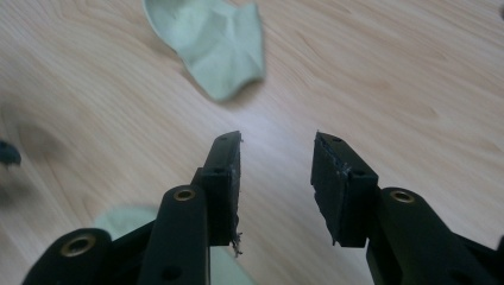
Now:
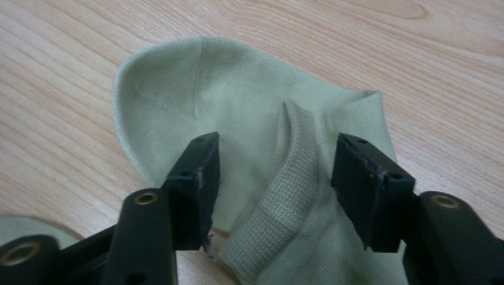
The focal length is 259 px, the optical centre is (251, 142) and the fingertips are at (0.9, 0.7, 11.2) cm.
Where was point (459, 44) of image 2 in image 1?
[455, 137]
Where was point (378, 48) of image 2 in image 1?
[400, 134]
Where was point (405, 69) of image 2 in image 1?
[417, 151]
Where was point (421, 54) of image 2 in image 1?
[429, 143]
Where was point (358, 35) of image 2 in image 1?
[387, 124]
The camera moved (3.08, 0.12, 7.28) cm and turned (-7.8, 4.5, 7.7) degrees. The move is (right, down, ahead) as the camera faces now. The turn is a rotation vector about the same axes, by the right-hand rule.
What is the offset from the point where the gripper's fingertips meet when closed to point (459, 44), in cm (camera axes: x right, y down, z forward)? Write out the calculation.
Match in image 1: (455, 137)
Lens distortion: small
Corrected for the turn = (455, 137) rotated by (7.8, -4.5, -7.7) degrees = (423, 78)
Parallax in x = 423 − 459 = -36 px
Pixels from centre = 423 − 251 = 172 px
Depth = (focal length × move right − pixels from centre × move ahead) ÷ parallax = (259 × 3.08 − 172 × 7.28) ÷ (-36) = (797.72 − 1252.16) ÷ (-36) = -454.44 ÷ (-36) = 12.6 cm
Right of the camera = (x − centre x) × depth ÷ focal length = (459 − 251) × 12.6 ÷ 259 = 10.1 cm
Down from the camera = (y − centre y) × depth ÷ focal length = (44 − 142) × 12.6 ÷ 259 = -4.8 cm
From the fingertips = (right, down, depth) − fingertips = (10.1, -4.8, 12.6) − (0.9, 0.7, 11.2) = (9.2, -5.5, 1.4) cm
Between the fingers? no
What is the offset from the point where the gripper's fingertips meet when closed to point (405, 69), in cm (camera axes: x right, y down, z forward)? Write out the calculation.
Match in image 1: (417, 151)
Lens distortion: small
Corrected for the turn = (417, 151) rotated by (7.8, -4.5, -7.7) degrees = (389, 96)
Parallax in y = 96 − 69 = 27 px
Pixels from centre = 96 − 142 = -46 px
Depth = (focal length × move down − pixels from centre × move ahead) ÷ parallax = (259 × 0.12 − (-46) × 7.28) ÷ 27 = (31.08 − (-334.88)) ÷ 27 = 365.96 ÷ 27 = 13.6 cm
Right of the camera = (x − centre x) × depth ÷ focal length = (405 − 251) × 13.6 ÷ 259 = 8.1 cm
Down from the camera = (y − centre y) × depth ÷ focal length = (69 − 142) × 13.6 ÷ 259 = -3.8 cm
From the fingertips = (right, down, depth) − fingertips = (8.1, -3.8, 13.6) − (0.9, 0.7, 11.2) = (7.2, -4.5, 2.4) cm
Between the fingers? no
